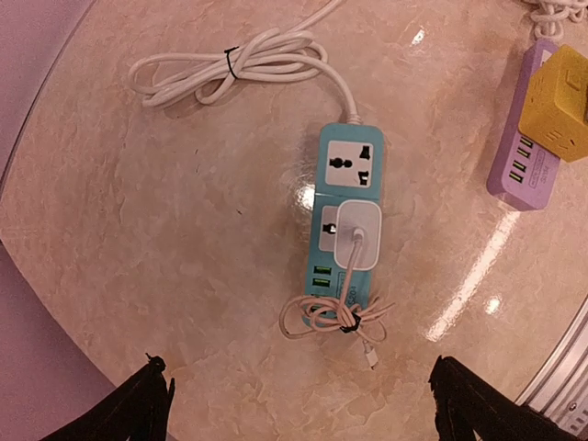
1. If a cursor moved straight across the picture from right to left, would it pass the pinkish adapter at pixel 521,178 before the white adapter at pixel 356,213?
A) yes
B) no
A)
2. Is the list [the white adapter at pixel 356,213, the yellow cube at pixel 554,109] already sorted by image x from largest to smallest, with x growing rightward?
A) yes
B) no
B)
